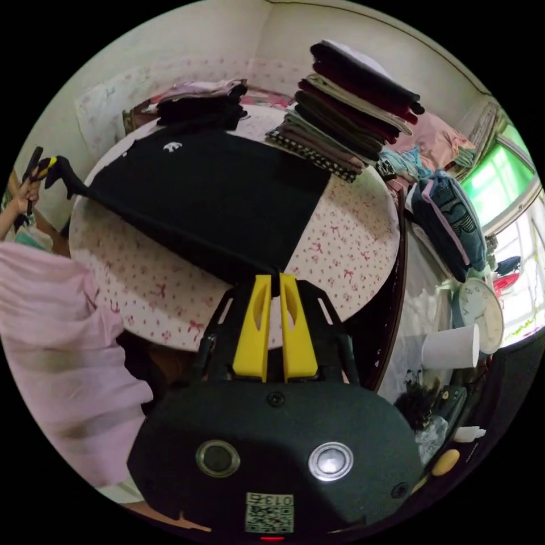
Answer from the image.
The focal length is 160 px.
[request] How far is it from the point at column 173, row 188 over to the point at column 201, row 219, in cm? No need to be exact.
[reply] 16 centimeters
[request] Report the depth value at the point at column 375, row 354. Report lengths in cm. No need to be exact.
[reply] 34 centimeters
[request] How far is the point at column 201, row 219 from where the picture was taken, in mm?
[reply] 348 millimeters
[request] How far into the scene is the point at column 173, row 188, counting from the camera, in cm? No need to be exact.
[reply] 36 centimeters
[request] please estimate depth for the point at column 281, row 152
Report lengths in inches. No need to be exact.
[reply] 21 inches
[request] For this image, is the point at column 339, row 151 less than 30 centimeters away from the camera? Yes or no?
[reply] no
